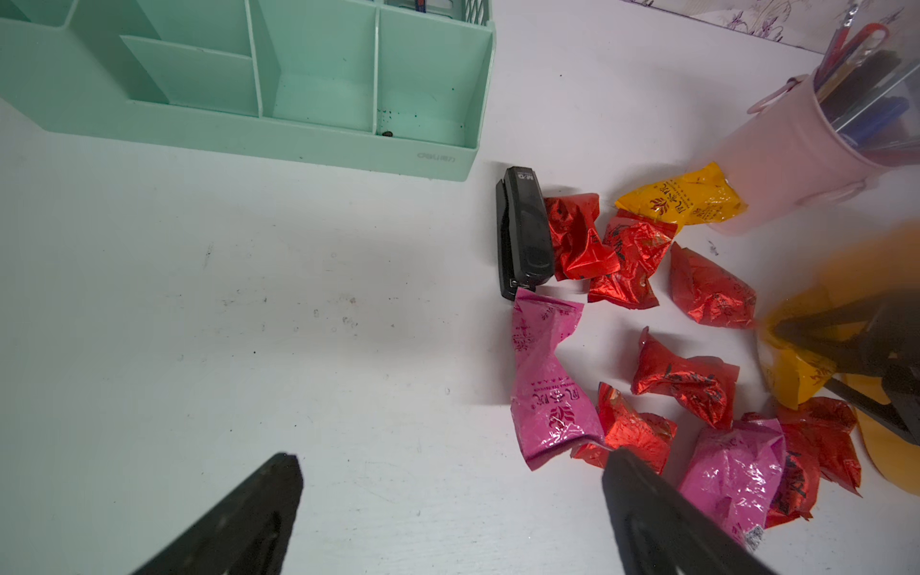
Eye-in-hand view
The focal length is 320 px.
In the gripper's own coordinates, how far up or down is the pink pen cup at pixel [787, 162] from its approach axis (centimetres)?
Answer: up 5.1 cm
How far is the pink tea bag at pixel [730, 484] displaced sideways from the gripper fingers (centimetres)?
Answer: right 18.4 cm
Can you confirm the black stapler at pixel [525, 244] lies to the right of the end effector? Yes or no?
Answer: yes
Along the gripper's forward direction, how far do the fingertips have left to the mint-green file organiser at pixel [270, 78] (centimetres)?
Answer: 21.5 cm
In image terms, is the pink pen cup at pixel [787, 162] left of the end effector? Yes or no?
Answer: no
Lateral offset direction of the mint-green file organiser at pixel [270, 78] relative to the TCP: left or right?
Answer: left
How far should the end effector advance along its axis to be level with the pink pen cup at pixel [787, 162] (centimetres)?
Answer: 21.9 cm
